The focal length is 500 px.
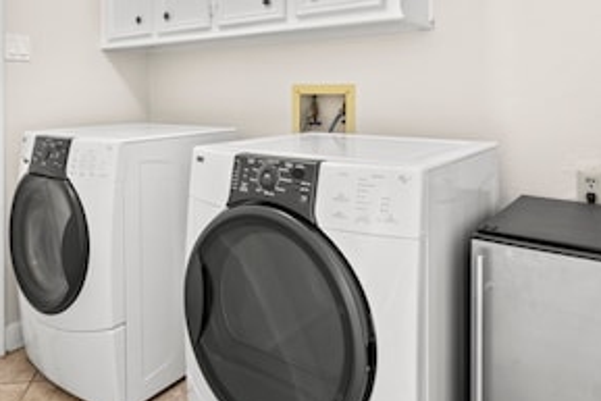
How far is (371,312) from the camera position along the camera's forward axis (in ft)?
3.77

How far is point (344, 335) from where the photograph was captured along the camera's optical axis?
1179 millimetres

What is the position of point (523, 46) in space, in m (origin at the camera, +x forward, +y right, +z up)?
(1.63, 0.71, 0.51)

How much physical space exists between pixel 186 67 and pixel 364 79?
3.46 ft

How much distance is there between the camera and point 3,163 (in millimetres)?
2097

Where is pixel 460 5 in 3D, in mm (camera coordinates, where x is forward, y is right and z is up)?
(1710, 551, 694)

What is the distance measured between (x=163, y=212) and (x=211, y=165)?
0.62 metres

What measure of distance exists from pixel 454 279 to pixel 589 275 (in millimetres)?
285

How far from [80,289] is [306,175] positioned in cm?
109

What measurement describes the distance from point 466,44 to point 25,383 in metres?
2.16

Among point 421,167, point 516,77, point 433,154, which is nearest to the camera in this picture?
point 421,167

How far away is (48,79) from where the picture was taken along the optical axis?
222 centimetres

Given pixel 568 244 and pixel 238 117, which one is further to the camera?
pixel 238 117

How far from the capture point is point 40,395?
6.59 ft

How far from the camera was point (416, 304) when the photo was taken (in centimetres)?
111

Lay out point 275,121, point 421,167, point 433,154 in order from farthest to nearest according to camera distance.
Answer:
point 275,121 → point 433,154 → point 421,167

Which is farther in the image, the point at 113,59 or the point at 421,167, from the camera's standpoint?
the point at 113,59

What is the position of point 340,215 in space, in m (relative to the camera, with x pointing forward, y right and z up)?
(1.15, 0.08, -0.02)

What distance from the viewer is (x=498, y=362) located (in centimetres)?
122

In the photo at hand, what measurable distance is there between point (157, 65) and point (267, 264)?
182 cm

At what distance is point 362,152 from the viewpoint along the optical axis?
1.36 meters

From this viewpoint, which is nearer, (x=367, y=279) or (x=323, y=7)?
(x=367, y=279)

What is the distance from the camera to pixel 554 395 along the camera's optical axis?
1171 mm
